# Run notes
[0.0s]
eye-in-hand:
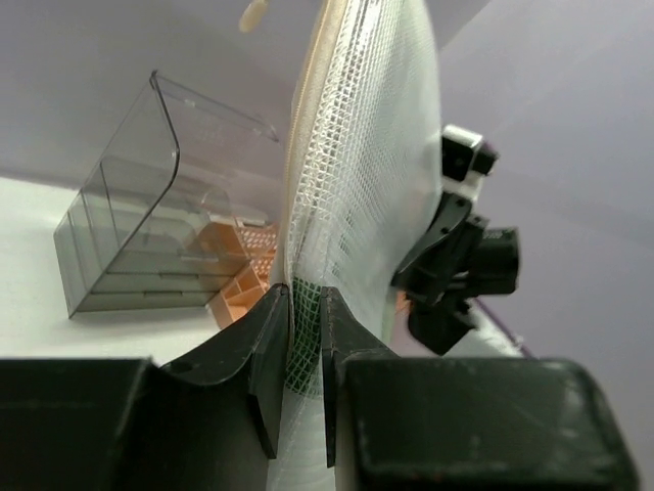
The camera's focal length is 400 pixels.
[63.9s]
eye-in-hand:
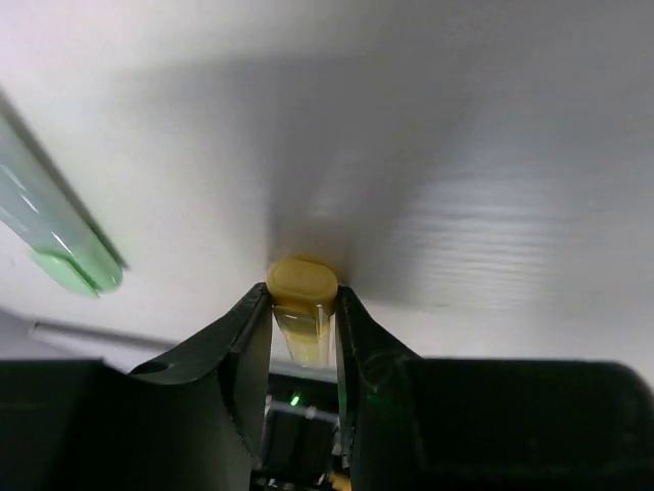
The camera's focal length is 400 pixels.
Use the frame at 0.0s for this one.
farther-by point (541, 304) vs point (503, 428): 0.743m
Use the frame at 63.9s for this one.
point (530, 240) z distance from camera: 0.104m
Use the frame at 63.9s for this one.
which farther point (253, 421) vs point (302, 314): Point (302, 314)
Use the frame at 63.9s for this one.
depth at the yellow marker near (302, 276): 0.133m
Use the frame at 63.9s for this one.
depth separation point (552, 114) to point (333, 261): 0.065m
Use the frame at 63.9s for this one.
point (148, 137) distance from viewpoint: 0.098m
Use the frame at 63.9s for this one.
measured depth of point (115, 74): 0.082m
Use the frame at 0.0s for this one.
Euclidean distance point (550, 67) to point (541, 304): 0.473m
